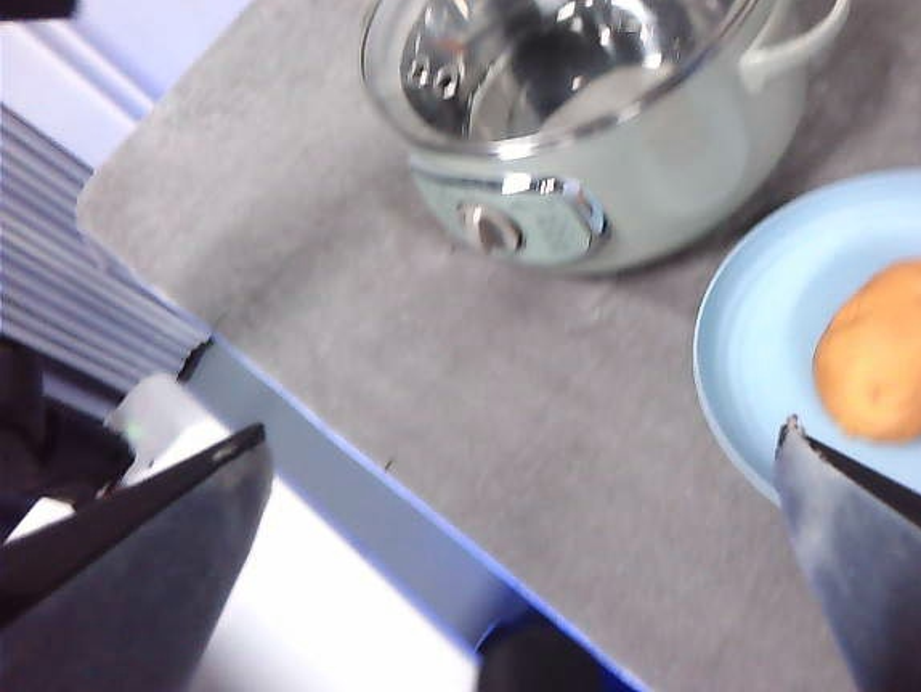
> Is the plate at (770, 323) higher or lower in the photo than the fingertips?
higher
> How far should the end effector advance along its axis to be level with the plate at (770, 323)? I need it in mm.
251 millimetres
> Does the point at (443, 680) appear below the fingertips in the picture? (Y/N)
Y
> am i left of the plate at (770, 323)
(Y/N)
Y
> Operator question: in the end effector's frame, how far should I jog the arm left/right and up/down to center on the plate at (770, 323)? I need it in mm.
135 millimetres right and 81 millimetres down
